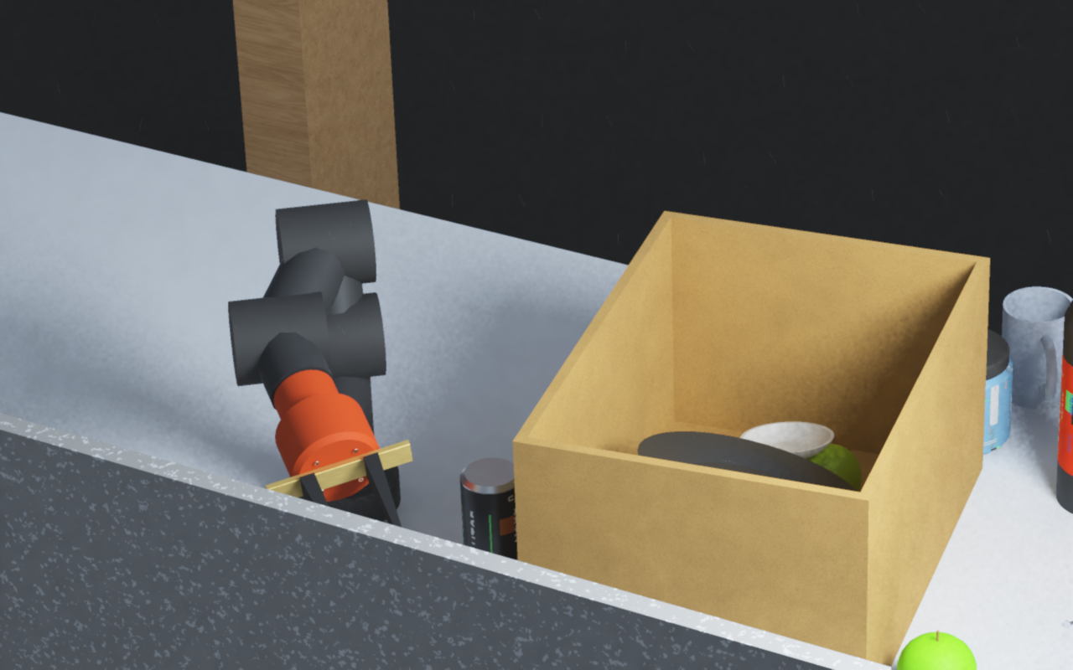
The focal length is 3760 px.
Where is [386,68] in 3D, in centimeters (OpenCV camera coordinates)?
(-21.4, -37.9, 534.0)

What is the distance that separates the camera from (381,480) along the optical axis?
308.7cm

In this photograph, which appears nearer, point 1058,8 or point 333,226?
point 333,226

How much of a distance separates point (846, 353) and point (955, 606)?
0.922 feet

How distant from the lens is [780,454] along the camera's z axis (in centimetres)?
327.3

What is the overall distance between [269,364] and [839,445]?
1.713 feet

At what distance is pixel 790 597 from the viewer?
3.051 meters

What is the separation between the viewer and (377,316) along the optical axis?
3273 millimetres

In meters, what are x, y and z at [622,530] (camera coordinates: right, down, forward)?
(0.070, 0.160, 3.074)

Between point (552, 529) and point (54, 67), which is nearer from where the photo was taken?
point (552, 529)

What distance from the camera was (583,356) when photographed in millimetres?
3185

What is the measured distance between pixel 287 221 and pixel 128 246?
0.579 metres

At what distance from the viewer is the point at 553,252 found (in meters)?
3.771

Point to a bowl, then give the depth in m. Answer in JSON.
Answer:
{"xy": [792, 437], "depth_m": 3.349}

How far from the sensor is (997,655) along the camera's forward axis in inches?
124.56

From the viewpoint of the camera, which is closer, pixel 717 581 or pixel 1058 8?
pixel 717 581

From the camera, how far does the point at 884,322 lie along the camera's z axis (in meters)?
3.355

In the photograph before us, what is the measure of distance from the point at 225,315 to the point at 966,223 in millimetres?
2050
